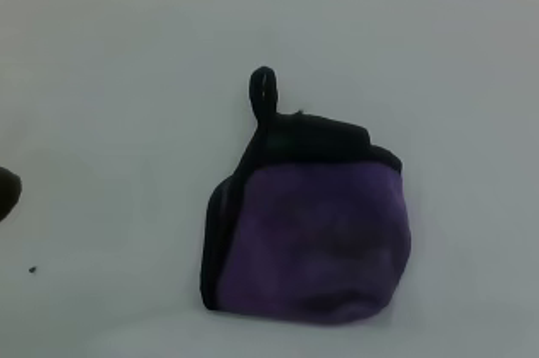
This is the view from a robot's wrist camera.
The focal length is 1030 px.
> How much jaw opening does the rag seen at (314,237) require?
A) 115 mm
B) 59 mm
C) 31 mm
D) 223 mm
A
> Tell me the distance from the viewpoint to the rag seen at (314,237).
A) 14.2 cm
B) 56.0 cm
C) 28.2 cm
B
